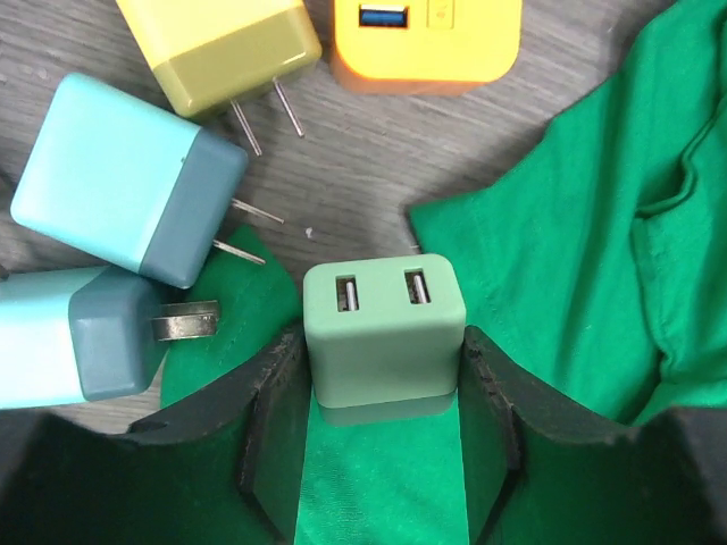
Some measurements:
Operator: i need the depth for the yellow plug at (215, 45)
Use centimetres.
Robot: I'd say 11.7 cm.
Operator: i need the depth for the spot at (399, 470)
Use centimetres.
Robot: I'd say 17.6 cm.
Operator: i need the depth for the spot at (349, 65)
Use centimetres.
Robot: I'd say 12.4 cm.
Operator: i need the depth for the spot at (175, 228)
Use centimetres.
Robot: I'd say 12.5 cm.
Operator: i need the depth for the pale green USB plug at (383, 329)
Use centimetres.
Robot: I'd say 11.9 cm.
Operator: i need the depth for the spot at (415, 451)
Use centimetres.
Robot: I'd say 17.7 cm.
